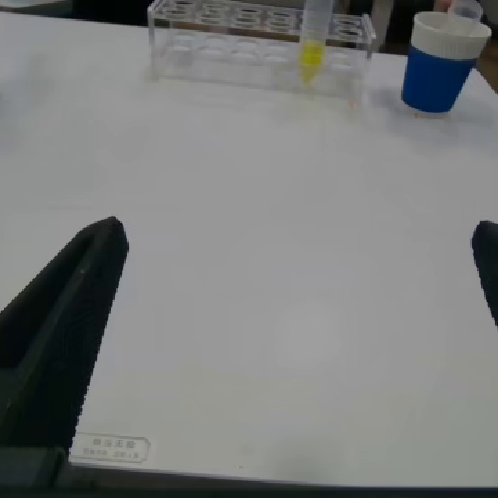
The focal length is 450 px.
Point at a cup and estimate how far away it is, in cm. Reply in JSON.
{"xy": [443, 53], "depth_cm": 44.1}
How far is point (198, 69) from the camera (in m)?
0.514
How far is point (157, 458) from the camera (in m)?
0.209
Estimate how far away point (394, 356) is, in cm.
26.4
